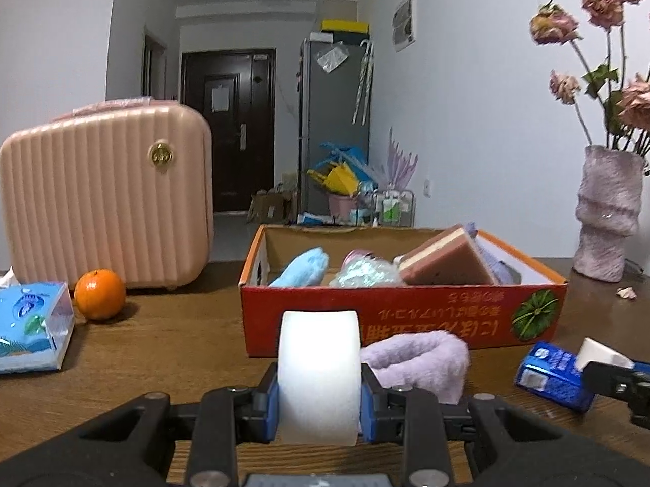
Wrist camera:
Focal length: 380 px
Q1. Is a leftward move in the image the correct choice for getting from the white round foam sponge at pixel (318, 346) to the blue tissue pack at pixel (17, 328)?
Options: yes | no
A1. yes

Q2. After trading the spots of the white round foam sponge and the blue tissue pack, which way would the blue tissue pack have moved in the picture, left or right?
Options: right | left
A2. right

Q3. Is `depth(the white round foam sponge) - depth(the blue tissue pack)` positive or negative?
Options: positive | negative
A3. negative

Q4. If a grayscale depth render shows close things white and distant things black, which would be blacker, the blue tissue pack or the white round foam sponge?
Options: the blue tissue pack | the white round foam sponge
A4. the blue tissue pack

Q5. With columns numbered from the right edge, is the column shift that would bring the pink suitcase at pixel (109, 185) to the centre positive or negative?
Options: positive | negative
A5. negative

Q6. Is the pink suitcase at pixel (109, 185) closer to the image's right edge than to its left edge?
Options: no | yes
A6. no

